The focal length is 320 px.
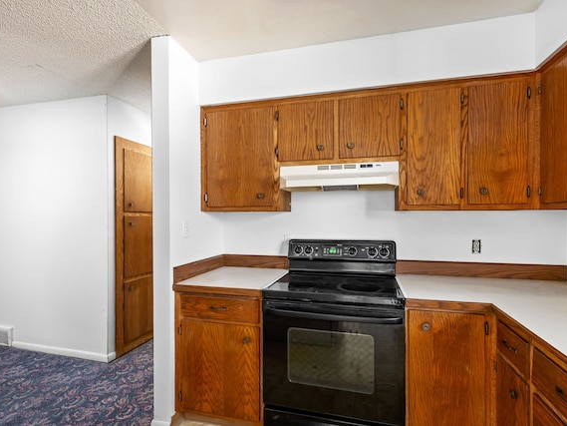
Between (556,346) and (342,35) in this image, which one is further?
(342,35)

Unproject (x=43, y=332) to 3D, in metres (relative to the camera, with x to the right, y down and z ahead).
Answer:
(-2.33, 1.16, 3.18)

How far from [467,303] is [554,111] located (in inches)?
45.2

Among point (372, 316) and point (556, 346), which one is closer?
point (556, 346)

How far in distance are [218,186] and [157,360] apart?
1242 mm

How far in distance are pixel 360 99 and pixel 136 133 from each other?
7.83 ft

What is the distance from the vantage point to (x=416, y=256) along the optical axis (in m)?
2.28

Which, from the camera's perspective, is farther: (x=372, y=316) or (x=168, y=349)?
(x=168, y=349)

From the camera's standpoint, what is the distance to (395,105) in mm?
2063

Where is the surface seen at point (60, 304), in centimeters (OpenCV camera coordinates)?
(-213, 88, 312)

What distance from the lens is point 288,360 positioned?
1862mm

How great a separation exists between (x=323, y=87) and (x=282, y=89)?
11.6 inches

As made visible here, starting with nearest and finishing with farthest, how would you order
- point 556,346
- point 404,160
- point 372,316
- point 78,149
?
1. point 556,346
2. point 372,316
3. point 404,160
4. point 78,149

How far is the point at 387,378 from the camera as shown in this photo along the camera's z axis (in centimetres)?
170

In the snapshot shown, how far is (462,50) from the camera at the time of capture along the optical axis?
1.95 meters

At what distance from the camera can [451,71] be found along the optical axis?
6.45 feet

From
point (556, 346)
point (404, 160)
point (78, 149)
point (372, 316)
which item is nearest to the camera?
point (556, 346)

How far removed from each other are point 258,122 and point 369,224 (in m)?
1.11

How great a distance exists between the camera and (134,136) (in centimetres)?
334

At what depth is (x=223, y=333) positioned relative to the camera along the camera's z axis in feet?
6.54

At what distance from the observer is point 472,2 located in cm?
177

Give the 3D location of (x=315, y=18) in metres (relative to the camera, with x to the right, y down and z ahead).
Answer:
(0.19, -1.17, 1.92)

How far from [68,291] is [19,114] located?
185 centimetres
